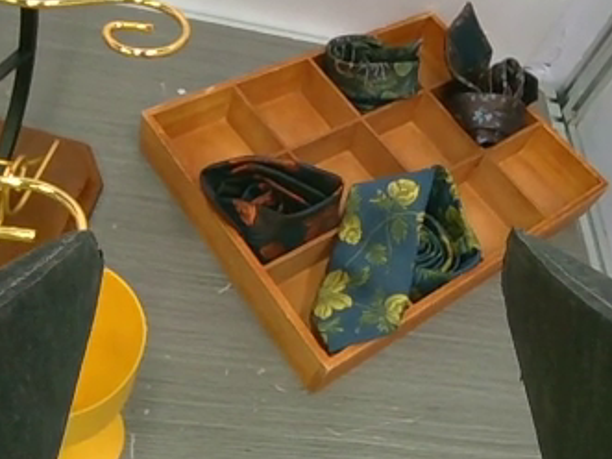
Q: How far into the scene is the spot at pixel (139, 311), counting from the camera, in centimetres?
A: Close to 37.0 centimetres.
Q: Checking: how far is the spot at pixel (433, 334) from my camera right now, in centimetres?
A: About 59.5 centimetres from the camera.
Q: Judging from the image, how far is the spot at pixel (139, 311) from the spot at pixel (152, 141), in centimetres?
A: The distance is about 25.8 centimetres.
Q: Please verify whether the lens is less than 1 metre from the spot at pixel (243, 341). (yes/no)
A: Yes
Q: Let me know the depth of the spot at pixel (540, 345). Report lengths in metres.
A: Depth: 0.129 metres.
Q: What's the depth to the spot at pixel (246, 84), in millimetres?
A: Approximately 645 millimetres.
